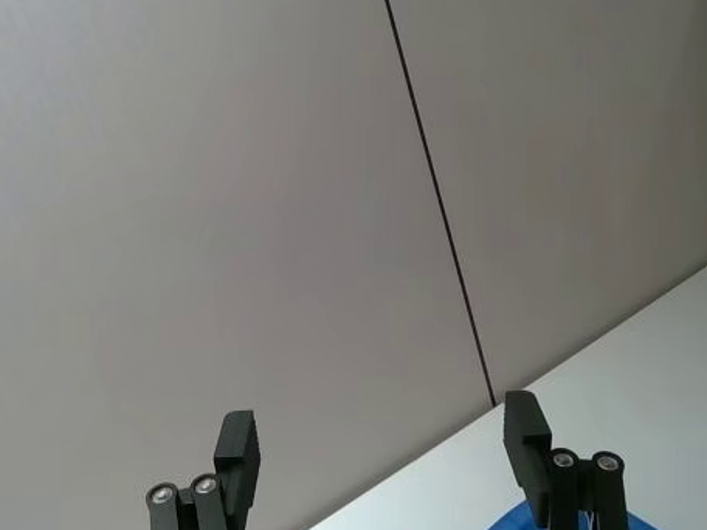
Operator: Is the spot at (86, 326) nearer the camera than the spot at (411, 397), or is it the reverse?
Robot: the spot at (86, 326)
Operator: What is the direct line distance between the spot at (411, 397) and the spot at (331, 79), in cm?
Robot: roughly 29.6 cm
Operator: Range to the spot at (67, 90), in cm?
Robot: roughly 39.2 cm
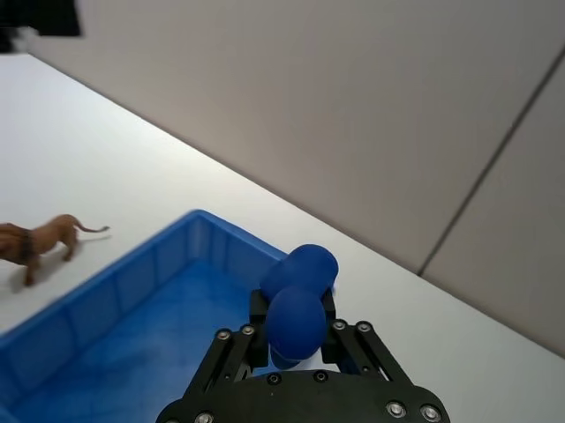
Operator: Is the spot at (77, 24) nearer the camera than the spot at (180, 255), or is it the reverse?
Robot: the spot at (77, 24)
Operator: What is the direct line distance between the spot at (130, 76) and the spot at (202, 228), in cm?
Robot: roughly 41.2 cm
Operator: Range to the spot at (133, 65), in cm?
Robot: roughly 62.1 cm
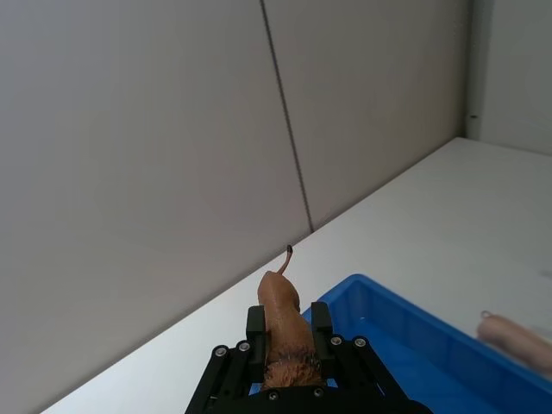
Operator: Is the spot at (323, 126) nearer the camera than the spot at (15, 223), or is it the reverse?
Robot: the spot at (15, 223)
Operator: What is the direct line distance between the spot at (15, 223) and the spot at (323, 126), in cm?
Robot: roughly 40.8 cm
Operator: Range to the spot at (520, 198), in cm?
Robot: roughly 53.8 cm
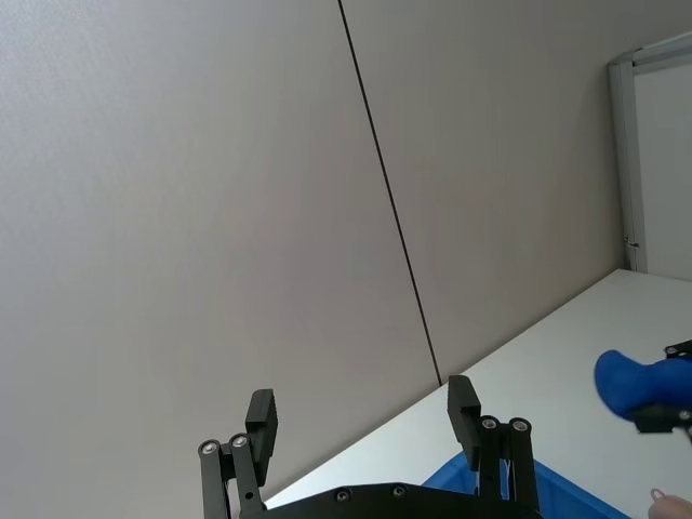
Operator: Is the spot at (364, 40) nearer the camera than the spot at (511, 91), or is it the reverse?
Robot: the spot at (364, 40)
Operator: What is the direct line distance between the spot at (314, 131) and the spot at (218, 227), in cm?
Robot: roughly 14.9 cm
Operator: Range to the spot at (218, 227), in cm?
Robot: roughly 43.9 cm
